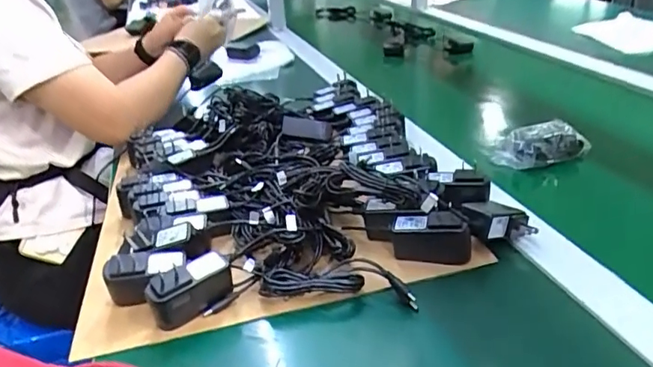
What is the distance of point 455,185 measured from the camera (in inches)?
21.78

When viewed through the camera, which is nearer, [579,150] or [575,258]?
[575,258]

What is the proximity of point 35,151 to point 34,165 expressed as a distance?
2.1 centimetres

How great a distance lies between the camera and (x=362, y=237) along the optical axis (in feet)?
1.770

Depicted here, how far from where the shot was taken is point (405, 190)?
495mm

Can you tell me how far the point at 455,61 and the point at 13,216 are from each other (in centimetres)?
89.0

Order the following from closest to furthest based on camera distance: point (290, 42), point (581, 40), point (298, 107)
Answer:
point (298, 107), point (581, 40), point (290, 42)

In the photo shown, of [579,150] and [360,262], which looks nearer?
[360,262]

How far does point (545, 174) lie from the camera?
676 mm

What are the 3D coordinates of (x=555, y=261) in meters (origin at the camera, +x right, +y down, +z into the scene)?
(0.221, 0.075, 0.502)

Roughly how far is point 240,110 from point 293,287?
0.354 metres

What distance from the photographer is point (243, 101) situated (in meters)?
0.765

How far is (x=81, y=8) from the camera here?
238.6 centimetres

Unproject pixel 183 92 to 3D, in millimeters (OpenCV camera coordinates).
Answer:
(-279, -178, 1018)

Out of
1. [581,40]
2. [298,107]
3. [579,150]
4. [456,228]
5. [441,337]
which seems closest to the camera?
[441,337]

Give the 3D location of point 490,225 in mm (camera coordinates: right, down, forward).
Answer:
(153, 39, 486)

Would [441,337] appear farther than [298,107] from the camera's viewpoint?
No

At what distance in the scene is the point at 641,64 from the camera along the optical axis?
1106 mm

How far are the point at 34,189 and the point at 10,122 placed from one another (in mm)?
114

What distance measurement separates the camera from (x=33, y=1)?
2.364ft

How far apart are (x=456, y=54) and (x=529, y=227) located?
0.674 metres

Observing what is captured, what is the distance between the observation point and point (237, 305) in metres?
0.469

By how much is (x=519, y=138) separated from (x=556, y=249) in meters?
0.204
